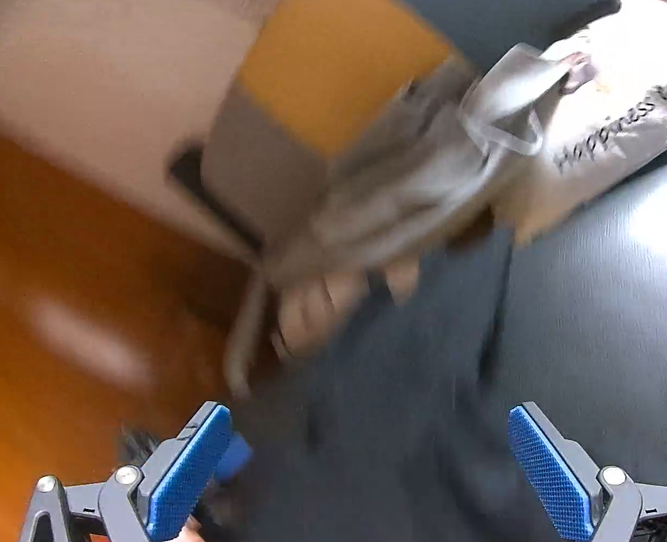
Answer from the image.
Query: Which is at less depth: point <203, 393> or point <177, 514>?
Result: point <177, 514>
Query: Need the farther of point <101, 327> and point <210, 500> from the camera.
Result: point <101, 327>
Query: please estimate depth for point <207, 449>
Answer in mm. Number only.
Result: 91
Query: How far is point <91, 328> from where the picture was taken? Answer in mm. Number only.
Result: 998
